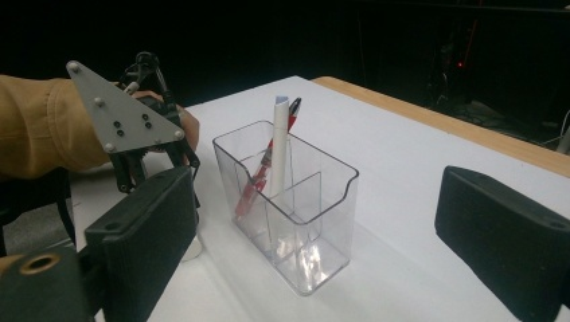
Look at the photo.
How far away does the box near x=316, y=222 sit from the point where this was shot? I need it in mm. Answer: approx. 202 mm
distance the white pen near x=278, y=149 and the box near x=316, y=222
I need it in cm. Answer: approx. 7.9 cm
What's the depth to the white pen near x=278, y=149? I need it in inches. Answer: approx. 10.0 in
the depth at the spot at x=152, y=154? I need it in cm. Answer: approx. 45.4 cm
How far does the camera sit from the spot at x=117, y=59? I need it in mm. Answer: approx. 956 mm
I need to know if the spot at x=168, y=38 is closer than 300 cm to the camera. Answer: yes
